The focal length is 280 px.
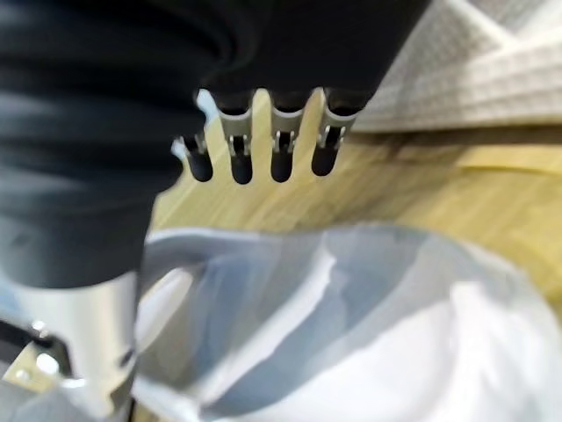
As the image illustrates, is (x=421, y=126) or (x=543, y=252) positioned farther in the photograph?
(x=421, y=126)

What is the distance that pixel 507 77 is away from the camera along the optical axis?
12.3 cm

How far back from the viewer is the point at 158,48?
45 mm

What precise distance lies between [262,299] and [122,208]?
0.387 feet

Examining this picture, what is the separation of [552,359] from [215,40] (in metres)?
0.124

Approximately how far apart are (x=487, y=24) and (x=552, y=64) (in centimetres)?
3.4

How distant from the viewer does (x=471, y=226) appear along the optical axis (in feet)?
0.434

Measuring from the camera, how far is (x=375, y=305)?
12.6 cm

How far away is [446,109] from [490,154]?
0.033 meters

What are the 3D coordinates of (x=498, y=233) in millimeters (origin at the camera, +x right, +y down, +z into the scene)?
(102, 4, 123)

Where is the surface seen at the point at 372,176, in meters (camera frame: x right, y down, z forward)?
(0.073, -0.033, 0.192)

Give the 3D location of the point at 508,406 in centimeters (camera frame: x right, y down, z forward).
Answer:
(7.3, 5.5, 8.2)

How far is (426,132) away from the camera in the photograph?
0.180 m

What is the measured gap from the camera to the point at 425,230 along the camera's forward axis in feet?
0.477

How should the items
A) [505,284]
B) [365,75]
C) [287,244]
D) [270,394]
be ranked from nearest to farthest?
[365,75], [505,284], [270,394], [287,244]

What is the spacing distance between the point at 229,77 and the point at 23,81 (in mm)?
41

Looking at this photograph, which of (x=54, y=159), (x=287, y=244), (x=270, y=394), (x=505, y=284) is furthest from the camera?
(x=287, y=244)

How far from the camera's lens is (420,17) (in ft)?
0.200

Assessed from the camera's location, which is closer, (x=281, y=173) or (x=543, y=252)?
(x=543, y=252)

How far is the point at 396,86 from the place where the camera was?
17.3 cm

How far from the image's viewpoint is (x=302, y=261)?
0.516ft

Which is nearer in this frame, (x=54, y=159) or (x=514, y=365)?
(x=54, y=159)

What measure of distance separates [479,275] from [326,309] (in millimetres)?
64
